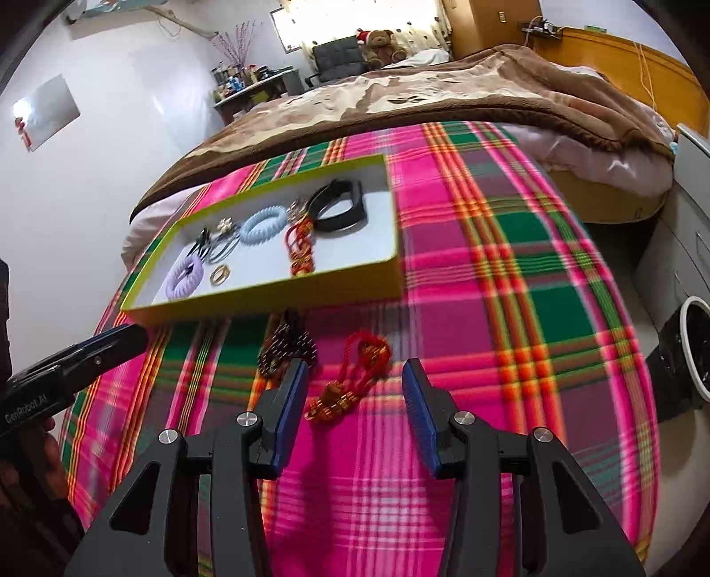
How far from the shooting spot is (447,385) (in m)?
0.127

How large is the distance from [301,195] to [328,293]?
153 millimetres

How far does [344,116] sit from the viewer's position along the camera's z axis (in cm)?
67.4

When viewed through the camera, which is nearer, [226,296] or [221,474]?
[221,474]

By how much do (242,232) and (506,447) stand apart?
27.7 centimetres

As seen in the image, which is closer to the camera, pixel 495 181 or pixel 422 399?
pixel 422 399

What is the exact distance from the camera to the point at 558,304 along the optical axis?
13.1 cm

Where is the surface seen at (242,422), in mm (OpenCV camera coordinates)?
(-35, 39, 76)

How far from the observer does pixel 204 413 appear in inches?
6.04

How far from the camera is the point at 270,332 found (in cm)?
18.1

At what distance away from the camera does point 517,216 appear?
0.182 m

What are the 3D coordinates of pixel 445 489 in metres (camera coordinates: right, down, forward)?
(0.041, 0.086, 0.095)

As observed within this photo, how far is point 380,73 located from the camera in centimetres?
126.4

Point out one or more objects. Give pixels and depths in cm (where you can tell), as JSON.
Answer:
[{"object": "yellow-green tray", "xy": [275, 298], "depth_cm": 17.1}, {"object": "dark beaded bracelet", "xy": [289, 349]}]

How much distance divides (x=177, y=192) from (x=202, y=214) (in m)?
0.492

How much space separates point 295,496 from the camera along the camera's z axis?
109mm
